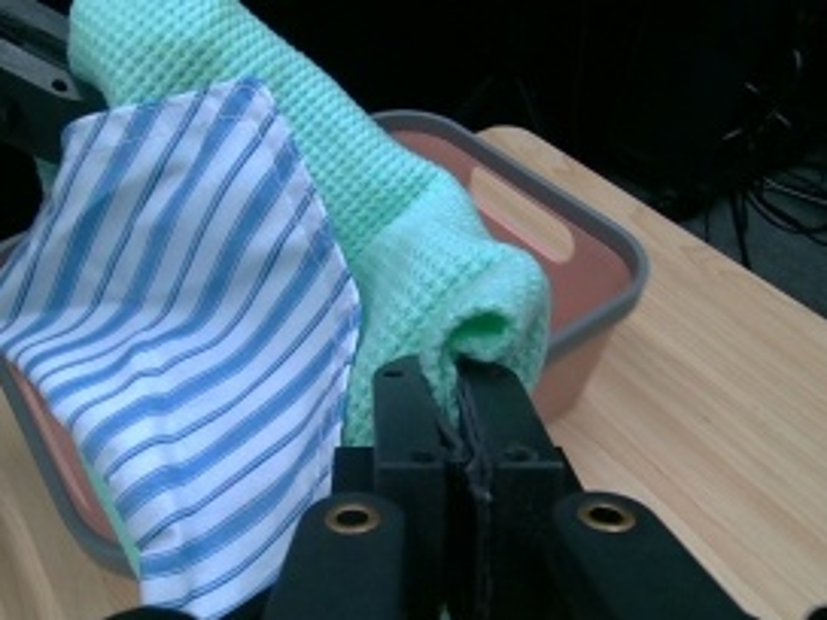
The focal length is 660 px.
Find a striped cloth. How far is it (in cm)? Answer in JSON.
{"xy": [168, 308], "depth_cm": 13.9}
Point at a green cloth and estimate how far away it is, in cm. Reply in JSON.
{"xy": [451, 284], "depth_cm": 10.3}
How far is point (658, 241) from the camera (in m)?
0.461
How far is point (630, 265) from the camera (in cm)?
31.2
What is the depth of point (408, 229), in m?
0.126
